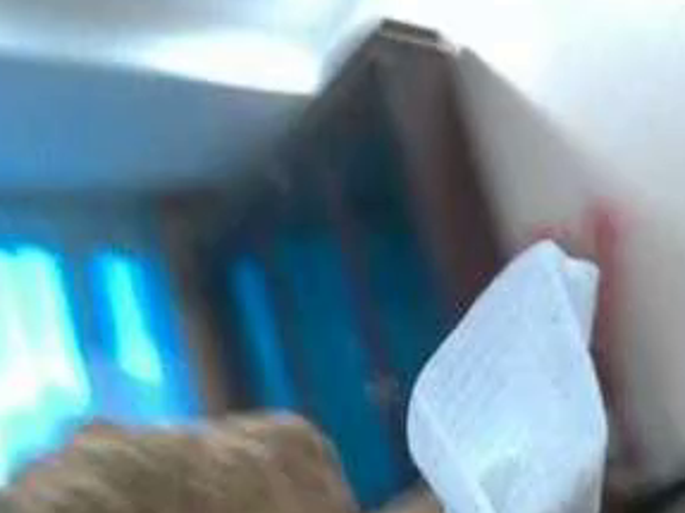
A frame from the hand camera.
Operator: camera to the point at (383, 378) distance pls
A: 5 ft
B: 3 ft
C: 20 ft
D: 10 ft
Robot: D
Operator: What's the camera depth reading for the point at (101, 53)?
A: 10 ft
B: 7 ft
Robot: A
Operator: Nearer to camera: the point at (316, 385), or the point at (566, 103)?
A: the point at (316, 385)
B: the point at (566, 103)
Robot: B
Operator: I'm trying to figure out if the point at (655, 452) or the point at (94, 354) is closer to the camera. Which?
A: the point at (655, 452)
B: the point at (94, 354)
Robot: A
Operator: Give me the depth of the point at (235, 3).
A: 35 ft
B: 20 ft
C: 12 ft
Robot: C
